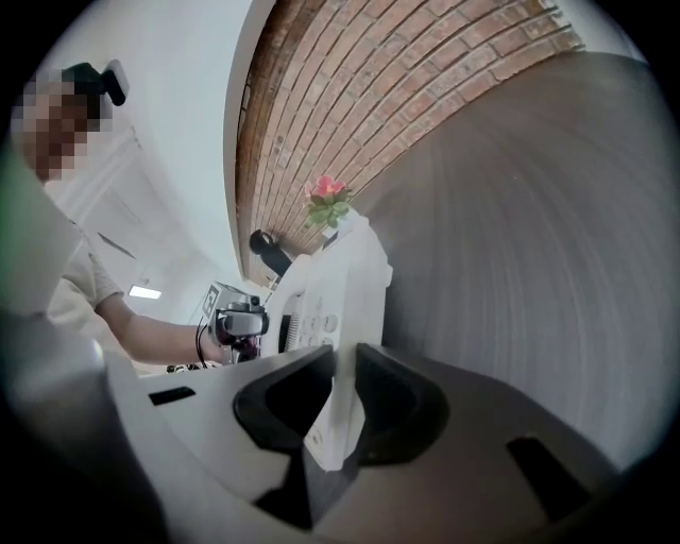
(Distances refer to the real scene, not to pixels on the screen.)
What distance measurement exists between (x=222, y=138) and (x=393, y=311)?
3.057 ft

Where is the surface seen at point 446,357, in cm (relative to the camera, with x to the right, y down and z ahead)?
(7.0, 6.2, 9.1)

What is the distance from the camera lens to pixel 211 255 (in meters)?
2.79

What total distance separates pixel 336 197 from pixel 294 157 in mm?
577

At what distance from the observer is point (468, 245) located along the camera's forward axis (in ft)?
0.40

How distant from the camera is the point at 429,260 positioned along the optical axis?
0.15 meters

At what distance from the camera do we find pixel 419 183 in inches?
10.42

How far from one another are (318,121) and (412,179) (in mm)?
475

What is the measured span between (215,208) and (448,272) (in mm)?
1587

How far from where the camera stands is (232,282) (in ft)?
12.15

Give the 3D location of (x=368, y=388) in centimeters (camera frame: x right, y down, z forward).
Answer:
(1.5, 7.7, 8.8)

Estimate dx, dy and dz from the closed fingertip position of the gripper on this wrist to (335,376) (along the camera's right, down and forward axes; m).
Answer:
(0.000, 0.023, -0.007)

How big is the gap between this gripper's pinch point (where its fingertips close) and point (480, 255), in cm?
13.4

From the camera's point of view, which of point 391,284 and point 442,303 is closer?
point 442,303

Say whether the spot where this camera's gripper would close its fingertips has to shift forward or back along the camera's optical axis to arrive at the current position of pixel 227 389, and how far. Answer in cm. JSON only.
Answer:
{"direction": "back", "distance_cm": 6.4}

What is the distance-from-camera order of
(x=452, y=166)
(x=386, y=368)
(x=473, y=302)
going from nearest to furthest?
1. (x=386, y=368)
2. (x=473, y=302)
3. (x=452, y=166)

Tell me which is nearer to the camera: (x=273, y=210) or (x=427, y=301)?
(x=427, y=301)

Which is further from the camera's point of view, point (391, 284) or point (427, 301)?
point (391, 284)

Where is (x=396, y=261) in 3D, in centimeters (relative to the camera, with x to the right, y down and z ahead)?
(6.6, -0.7, 19.9)

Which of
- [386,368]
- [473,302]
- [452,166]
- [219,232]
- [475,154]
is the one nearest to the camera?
[386,368]

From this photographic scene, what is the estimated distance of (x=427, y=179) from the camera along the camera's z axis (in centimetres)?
24.7

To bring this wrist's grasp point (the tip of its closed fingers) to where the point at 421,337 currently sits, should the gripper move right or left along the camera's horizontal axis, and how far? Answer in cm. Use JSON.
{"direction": "right", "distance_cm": 6.9}

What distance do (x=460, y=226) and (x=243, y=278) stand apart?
4269 millimetres

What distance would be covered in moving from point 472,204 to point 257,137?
0.92 meters

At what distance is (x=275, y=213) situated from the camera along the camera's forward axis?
3.547 feet

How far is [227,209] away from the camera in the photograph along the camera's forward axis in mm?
1032

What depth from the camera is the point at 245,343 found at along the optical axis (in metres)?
0.22
